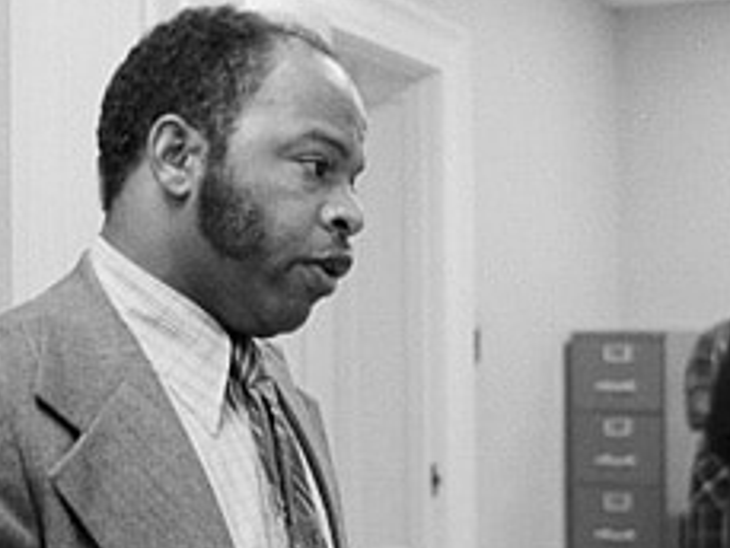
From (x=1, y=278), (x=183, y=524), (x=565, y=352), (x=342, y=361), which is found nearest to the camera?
(x=183, y=524)

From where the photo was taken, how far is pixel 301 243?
4.54 ft

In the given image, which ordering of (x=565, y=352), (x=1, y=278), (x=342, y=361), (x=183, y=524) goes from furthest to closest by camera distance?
(x=565, y=352) → (x=342, y=361) → (x=1, y=278) → (x=183, y=524)

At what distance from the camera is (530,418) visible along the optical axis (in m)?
5.85

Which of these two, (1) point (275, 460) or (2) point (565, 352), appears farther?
(2) point (565, 352)

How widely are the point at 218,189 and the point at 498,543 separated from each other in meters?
4.25

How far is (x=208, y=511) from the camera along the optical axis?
1.29m

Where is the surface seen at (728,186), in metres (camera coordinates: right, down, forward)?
(1.51, -0.36, 6.83)

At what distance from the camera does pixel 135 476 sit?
128cm

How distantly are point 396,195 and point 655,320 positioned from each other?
7.42ft

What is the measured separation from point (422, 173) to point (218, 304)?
363 cm

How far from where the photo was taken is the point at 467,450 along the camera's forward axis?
5143 millimetres

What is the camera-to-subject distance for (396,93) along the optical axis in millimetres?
5014

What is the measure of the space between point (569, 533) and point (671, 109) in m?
1.92

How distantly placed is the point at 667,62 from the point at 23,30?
211 inches

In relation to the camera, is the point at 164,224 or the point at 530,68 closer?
the point at 164,224

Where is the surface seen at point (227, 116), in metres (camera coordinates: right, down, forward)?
(-0.11, -0.13, 1.39)

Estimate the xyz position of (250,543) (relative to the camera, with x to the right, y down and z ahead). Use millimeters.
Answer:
(-96, 225, 1366)

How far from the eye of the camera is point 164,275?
1407 millimetres

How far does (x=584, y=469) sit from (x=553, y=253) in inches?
32.2

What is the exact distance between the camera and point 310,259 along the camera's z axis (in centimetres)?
139

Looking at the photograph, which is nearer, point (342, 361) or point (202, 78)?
point (202, 78)

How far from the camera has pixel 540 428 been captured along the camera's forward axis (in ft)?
19.5
